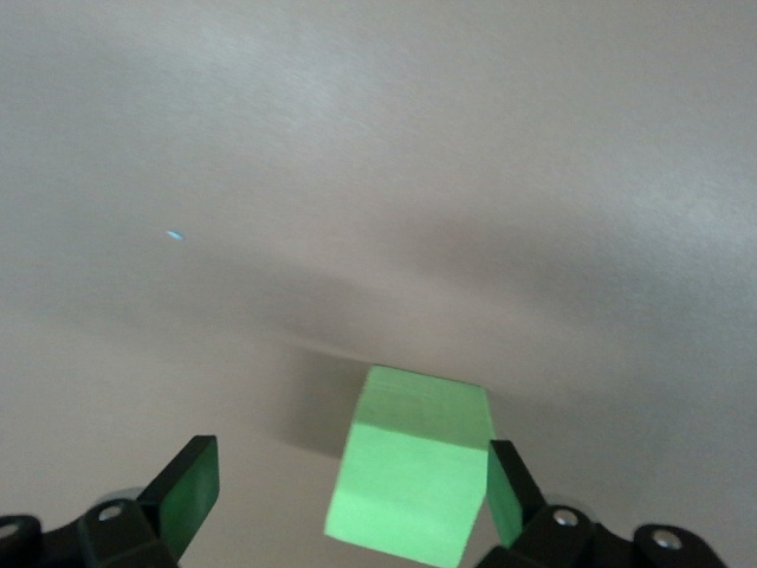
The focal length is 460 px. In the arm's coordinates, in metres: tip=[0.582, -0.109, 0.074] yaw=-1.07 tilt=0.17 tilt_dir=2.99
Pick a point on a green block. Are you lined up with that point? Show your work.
Green block: pixel (414, 466)
Spot straight below the gripper: (362, 431)
Offset right in the image: about 0.021 m
Offset up in the image: about -0.015 m
Image right, in the arm's axes = (cos(yaw), sin(yaw)) = (cos(-1.07), sin(-1.07)) = (0.480, -0.877)
Image up, in the arm's axes = (-sin(yaw), cos(yaw)) = (0.877, 0.480)
Move = offset right * image right + offset up * image up = 0.021 * (0.480, -0.877) + (-0.015) * (0.877, 0.480) = (-0.003, -0.026) m
New position = tip + move = (0.582, -0.109) + (-0.003, -0.026) = (0.579, -0.135) m
Length of the move = sqrt((-0.003)^2 + (-0.026)^2) = 0.026 m
Lined up (within 0.02 m)? 0.026 >= 0.02, so no
